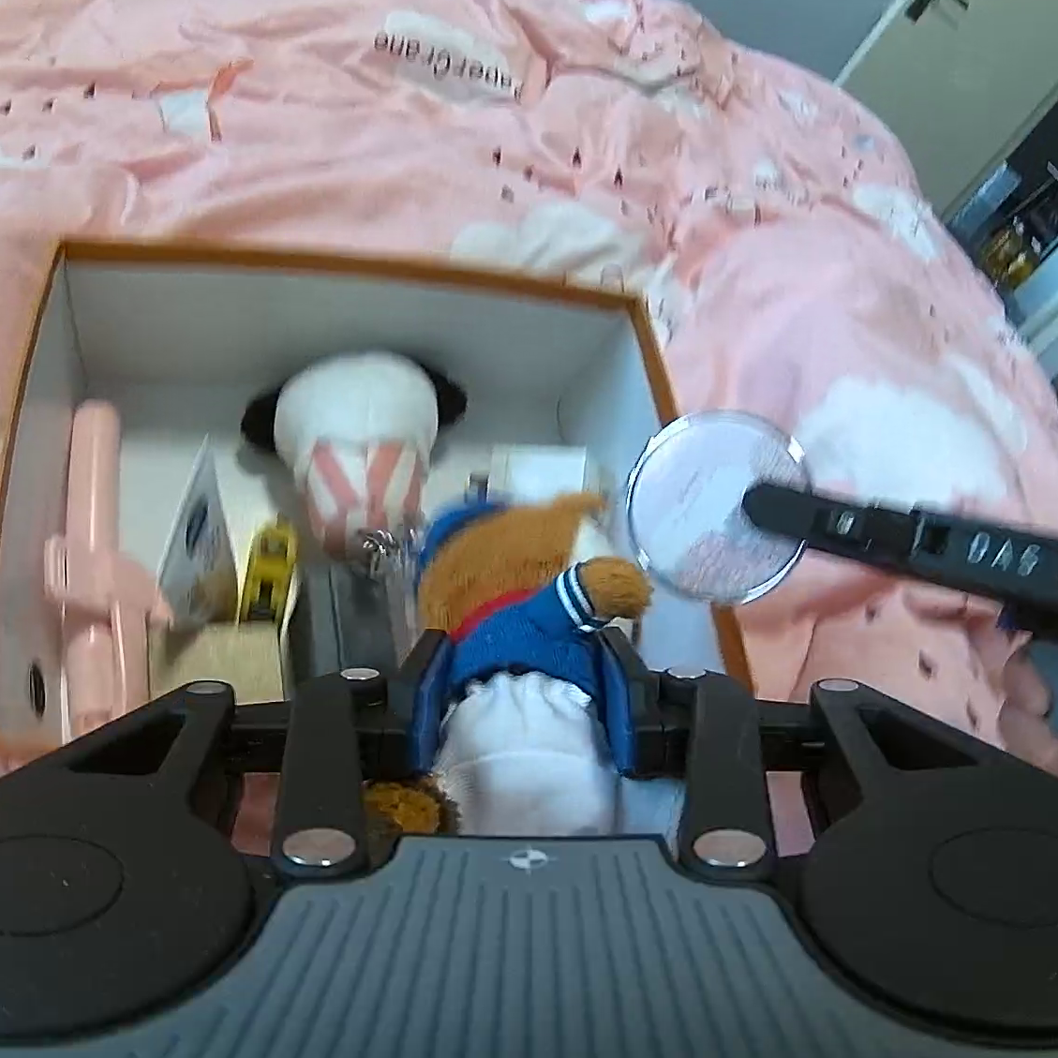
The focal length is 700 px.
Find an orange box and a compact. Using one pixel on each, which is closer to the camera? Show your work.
Orange box: pixel (20, 452), depth ≈ 22.1 cm
Compact: pixel (716, 508), depth ≈ 24.9 cm
Comparison: 22.1 < 24.9
Closer to the camera: orange box
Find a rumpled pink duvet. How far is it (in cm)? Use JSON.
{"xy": [355, 124], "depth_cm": 52.6}
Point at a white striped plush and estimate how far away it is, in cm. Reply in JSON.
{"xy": [360, 452], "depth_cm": 31.3}
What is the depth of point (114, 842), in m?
0.054
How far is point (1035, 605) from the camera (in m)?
0.159
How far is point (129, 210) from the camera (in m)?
0.365
